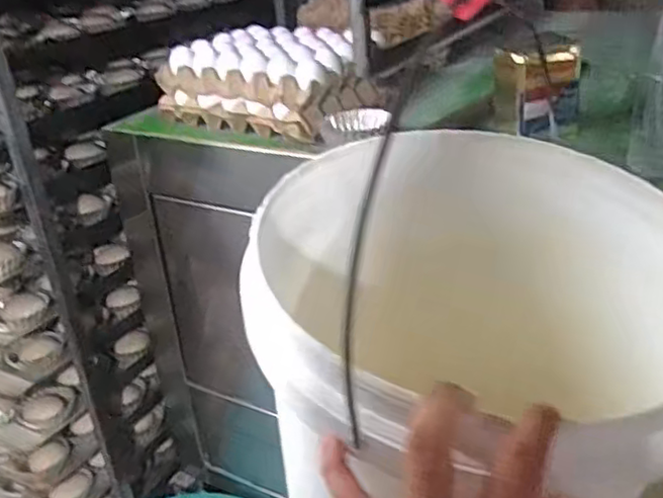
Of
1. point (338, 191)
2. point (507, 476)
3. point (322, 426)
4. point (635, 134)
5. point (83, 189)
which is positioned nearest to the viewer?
point (507, 476)

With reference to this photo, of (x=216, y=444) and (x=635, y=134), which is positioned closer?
(x=635, y=134)

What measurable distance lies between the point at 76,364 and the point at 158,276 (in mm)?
212

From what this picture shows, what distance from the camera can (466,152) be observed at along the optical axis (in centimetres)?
56.2

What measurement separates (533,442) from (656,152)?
21.77 inches

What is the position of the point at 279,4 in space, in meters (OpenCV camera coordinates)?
(-0.106, -0.499, 1.373)

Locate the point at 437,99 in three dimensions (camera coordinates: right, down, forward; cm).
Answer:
(16.5, -23.3, 105.0)

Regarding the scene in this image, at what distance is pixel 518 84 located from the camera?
0.822m

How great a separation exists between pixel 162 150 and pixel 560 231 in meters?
0.704

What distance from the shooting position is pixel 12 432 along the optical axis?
45.85 inches

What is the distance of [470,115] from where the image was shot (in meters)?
0.974

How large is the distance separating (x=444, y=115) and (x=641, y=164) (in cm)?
31.0

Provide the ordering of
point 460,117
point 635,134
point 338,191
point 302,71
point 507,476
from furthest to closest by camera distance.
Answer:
point 460,117, point 302,71, point 635,134, point 338,191, point 507,476

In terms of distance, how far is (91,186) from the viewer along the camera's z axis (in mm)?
1169

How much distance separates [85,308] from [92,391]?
0.168m

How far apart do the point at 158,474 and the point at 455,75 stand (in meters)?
1.030

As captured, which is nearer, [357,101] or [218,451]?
[357,101]

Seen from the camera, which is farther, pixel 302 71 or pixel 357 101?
pixel 357 101

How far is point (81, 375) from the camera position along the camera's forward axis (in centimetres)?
118.3

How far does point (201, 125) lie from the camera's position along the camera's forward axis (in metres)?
1.003

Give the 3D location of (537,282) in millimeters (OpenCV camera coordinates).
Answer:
(192, 32, 626)

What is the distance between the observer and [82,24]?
3.579 ft

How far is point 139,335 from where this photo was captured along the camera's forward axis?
1382mm
